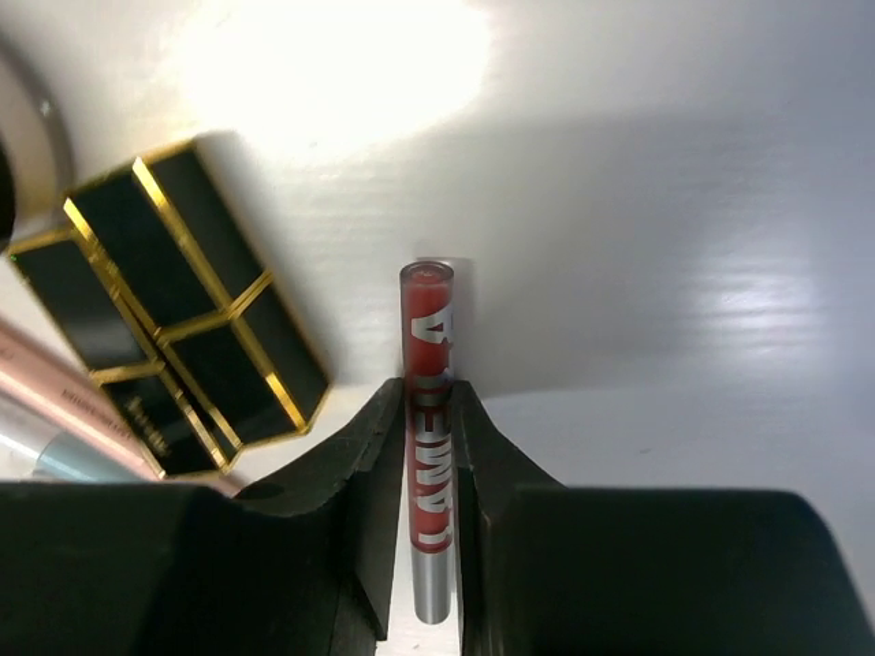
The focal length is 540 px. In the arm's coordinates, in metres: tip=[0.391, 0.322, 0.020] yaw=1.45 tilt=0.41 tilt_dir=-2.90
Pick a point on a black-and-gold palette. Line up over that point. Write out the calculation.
Black-and-gold palette: pixel (178, 302)
Going straight down, the gripper lands at: (428, 392)
Error right in the image: about -0.054 m
Error up in the image: about 0.034 m
Image right, in the arm's axes = (cos(yaw), sin(yaw)) = (cos(1.45), sin(1.45)) = (0.121, 0.993)
Image up, in the arm's axes = (-sin(yaw), cos(yaw)) = (-0.993, 0.121)
Move = error right * image right + error up * image up = -0.054 * (0.121, 0.993) + 0.034 * (-0.993, 0.121) = (-0.040, -0.050) m
Goal = tip + move = (0.391, 0.322) + (-0.040, -0.050) = (0.351, 0.272) m
Distance to move = sqrt((-0.040)^2 + (-0.050)^2) = 0.064 m
Lined up to begin with (within 0.02 m)? 0.064 >= 0.02, so no
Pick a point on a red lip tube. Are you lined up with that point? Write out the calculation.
Red lip tube: pixel (425, 342)
Going straight down, the gripper lands at: (428, 392)
Error right in the image: about 0.001 m
Error up in the image: about 0.020 m
Image right, in the arm's axes = (cos(yaw), sin(yaw)) = (cos(1.45), sin(1.45)) = (0.121, 0.993)
Image up, in the arm's axes = (-sin(yaw), cos(yaw)) = (-0.993, 0.121)
Move = error right * image right + error up * image up = 0.001 * (0.121, 0.993) + 0.020 * (-0.993, 0.121) = (-0.020, 0.003) m
Goal = tip + move = (0.391, 0.322) + (-0.020, 0.003) = (0.371, 0.325) m
Distance to move = sqrt((-0.020)^2 + 0.003^2) = 0.02022 m
Lined up (within 0.02 m)? 0.02022 >= 0.02, so no
